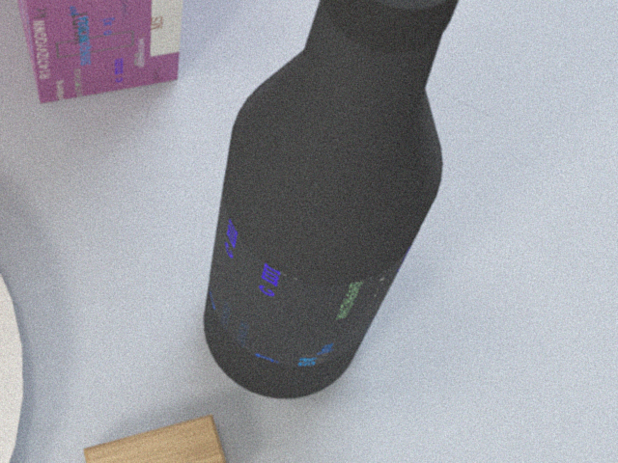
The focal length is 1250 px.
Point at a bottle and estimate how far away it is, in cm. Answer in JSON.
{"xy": [324, 195], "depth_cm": 31.9}
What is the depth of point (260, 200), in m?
0.331
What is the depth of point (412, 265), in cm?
48.7
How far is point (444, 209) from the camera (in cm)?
49.9
